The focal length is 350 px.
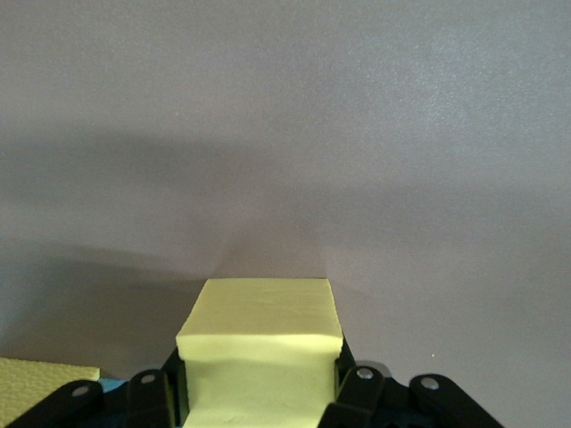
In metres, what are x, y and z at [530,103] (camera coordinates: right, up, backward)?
(0.116, 0.053, -0.163)

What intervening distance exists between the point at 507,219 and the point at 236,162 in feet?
0.46

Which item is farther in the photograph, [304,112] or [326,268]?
[326,268]

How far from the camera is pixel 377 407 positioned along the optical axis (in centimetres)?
9.8

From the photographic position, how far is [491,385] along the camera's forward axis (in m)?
0.20

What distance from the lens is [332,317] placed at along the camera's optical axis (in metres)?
0.14

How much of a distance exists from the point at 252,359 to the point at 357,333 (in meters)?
0.09

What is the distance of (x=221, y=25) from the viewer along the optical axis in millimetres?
150

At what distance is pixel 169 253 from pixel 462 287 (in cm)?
15.7

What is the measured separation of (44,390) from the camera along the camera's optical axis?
0.18 meters

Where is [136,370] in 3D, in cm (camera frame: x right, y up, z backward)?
(-8.6, -8.8, -19.4)

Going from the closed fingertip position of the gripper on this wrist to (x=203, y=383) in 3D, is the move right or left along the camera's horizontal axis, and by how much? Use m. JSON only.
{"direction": "left", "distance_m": 0.020}

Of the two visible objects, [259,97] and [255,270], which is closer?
[259,97]

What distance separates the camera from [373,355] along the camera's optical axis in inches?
7.74

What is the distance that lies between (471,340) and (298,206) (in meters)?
0.13

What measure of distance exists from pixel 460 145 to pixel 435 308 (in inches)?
3.48

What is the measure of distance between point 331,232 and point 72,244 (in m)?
0.13

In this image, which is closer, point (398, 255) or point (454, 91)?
point (454, 91)

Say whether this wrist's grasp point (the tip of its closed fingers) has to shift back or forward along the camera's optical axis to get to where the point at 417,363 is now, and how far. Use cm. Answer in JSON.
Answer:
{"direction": "forward", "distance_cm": 3.5}

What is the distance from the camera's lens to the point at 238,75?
0.16 meters

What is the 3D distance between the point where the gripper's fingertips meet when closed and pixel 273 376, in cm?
3.7

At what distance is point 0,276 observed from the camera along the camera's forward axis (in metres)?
0.18

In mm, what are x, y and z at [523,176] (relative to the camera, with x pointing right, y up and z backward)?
(118, 19, -172)

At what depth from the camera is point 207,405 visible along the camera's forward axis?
0.13m

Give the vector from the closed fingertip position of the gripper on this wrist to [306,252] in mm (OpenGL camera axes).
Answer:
(21, 40, -15)
